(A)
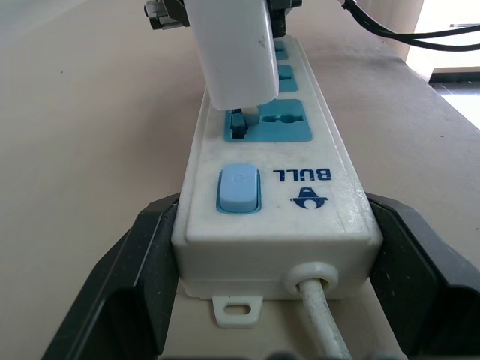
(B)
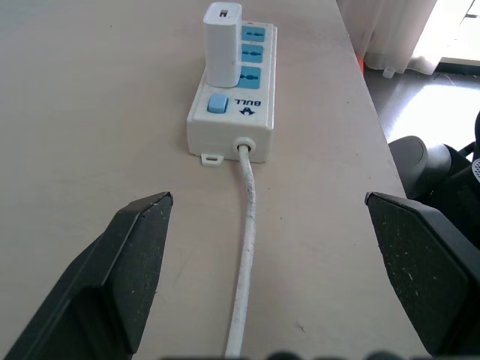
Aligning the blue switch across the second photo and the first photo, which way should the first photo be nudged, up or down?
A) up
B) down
A)
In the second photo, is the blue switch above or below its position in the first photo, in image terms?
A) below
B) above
B)
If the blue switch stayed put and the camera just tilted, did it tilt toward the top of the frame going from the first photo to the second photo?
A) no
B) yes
A)
